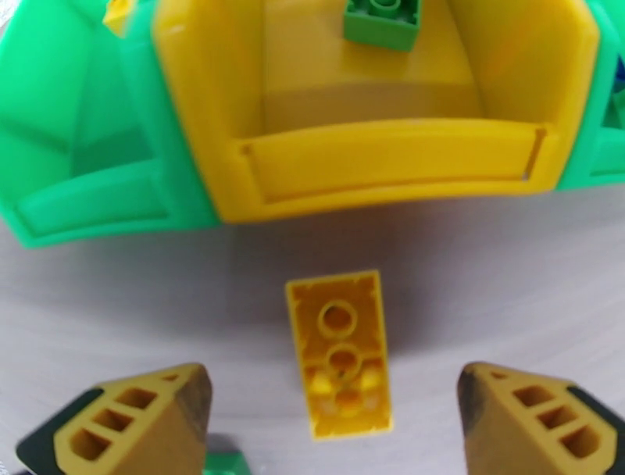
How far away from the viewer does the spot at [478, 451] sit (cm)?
6.9 centimeters

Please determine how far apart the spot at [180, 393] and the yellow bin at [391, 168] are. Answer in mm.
86 millimeters

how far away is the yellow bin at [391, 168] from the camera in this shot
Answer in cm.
9.2 centimeters

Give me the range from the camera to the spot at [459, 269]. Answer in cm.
13.0 centimeters

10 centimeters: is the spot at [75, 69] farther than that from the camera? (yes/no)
Yes

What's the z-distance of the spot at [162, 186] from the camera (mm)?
89 millimeters

